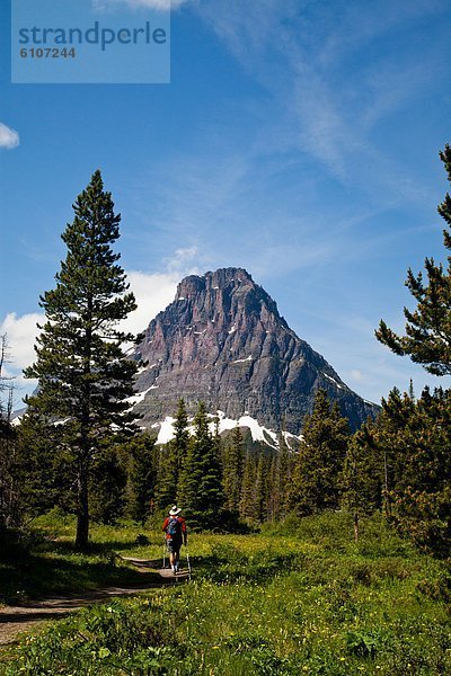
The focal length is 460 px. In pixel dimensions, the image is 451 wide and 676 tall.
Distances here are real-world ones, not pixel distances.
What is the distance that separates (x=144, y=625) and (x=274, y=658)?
2.23 meters

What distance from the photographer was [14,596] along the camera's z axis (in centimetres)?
1197

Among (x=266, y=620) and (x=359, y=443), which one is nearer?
(x=266, y=620)

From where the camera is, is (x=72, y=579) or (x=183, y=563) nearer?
(x=72, y=579)

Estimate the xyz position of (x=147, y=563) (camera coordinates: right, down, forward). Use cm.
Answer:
(-373, 1077, 2211)

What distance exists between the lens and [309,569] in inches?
634

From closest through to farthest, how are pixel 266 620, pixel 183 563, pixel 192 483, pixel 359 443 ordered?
pixel 266 620
pixel 359 443
pixel 183 563
pixel 192 483

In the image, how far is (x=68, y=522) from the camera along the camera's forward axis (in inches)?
1448

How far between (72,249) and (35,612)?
18.2 m

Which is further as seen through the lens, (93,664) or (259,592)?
(259,592)

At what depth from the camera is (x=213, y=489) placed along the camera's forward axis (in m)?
43.4

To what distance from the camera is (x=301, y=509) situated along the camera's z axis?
156 ft

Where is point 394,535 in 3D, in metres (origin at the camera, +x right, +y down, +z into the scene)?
(11.40, 13.38, 31.39)

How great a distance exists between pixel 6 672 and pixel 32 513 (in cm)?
2573

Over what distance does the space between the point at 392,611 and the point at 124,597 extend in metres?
7.24

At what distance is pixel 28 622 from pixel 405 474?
484 inches

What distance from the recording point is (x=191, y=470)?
44.7 m

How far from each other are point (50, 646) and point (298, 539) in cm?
3151

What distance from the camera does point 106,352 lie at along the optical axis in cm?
2359

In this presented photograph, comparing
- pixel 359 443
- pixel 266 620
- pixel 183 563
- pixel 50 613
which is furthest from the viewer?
pixel 183 563

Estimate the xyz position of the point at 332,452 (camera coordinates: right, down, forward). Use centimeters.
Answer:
(1031, 1107, 4491)

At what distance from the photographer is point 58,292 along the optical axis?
2377cm

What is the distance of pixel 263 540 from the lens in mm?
34375
